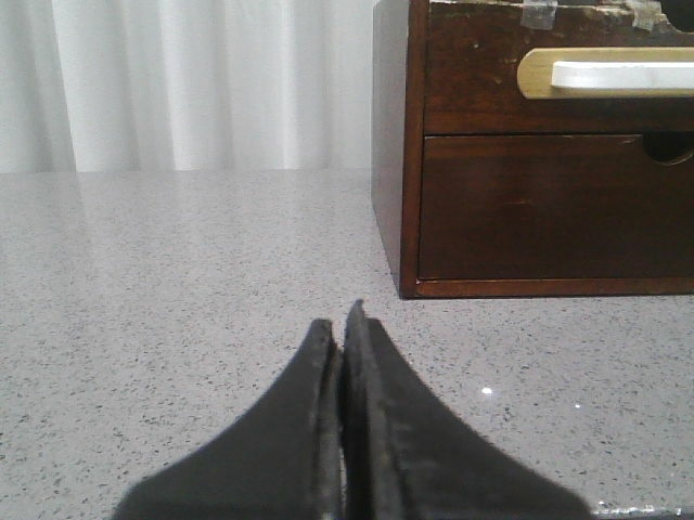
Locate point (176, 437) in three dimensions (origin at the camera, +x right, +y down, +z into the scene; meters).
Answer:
(-0.079, 0.093, 0.247)

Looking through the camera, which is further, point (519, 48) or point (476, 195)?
point (476, 195)

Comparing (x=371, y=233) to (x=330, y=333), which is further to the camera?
(x=371, y=233)

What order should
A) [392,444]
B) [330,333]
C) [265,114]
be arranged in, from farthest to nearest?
1. [265,114]
2. [330,333]
3. [392,444]

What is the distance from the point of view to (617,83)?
29.7 cm

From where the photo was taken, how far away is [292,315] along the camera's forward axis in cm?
35.5

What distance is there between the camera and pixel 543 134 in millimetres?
338

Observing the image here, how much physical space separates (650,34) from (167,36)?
0.592m

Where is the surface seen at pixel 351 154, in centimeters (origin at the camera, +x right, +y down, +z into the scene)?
(0.6, -12.1, 78.7)

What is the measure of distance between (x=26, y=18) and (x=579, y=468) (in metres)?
0.801

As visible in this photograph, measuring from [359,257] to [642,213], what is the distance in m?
0.212

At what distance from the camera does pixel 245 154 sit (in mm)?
779

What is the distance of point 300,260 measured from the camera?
448 mm

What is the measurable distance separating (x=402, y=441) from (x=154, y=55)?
29.81 inches

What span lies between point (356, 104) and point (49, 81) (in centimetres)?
42.1

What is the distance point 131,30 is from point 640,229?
651 millimetres

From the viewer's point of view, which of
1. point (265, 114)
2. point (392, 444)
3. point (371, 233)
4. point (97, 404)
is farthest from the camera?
point (265, 114)

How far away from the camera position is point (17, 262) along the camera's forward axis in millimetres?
452

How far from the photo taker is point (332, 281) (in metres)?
0.409

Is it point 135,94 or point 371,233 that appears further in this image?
point 135,94

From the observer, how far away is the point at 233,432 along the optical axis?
0.068 metres

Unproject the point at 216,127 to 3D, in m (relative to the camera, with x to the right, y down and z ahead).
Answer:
(-0.188, -0.155, 0.762)

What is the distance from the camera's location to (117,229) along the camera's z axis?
534 millimetres
